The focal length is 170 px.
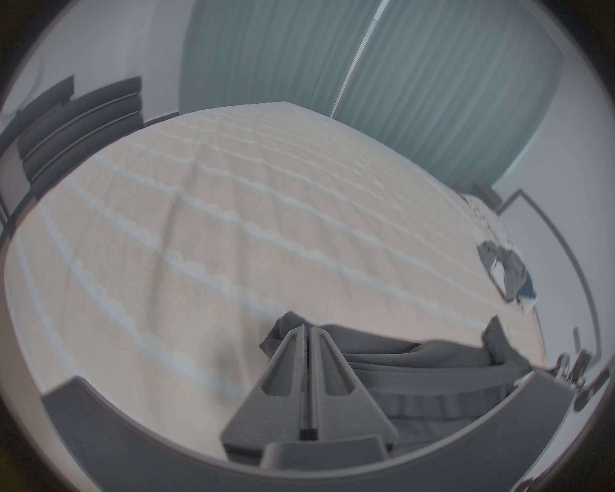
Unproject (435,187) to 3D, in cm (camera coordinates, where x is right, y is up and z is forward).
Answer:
(65.9, 30.1, 69.6)

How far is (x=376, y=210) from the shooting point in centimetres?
31.0

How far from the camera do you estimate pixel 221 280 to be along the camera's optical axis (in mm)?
144

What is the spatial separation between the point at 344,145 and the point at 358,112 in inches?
33.31

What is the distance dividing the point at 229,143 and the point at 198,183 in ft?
0.536

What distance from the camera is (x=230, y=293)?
14.0 centimetres

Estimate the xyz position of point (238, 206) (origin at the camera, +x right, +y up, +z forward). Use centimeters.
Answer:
(-9.0, 5.2, 20.4)

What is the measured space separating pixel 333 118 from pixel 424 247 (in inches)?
50.36

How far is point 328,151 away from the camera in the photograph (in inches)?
17.16

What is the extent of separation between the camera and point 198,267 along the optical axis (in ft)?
0.467

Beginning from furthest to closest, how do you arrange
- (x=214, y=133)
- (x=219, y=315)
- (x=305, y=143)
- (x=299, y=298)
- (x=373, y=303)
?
1. (x=305, y=143)
2. (x=214, y=133)
3. (x=373, y=303)
4. (x=299, y=298)
5. (x=219, y=315)

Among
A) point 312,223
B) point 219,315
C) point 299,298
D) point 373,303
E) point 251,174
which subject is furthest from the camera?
point 251,174

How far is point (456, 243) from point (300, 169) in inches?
18.74

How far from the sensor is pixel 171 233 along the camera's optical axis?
15.0 cm

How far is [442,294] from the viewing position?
232mm

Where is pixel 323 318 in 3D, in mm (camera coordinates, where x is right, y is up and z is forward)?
(16, -71, 154)

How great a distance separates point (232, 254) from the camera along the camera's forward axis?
0.163m

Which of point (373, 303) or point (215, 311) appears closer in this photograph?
point (215, 311)

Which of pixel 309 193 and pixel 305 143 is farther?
pixel 305 143

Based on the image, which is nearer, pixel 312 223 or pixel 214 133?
pixel 312 223

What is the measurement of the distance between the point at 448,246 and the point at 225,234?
1.596 feet

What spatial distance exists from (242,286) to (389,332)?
0.167m

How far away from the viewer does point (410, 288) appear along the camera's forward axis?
0.216 metres
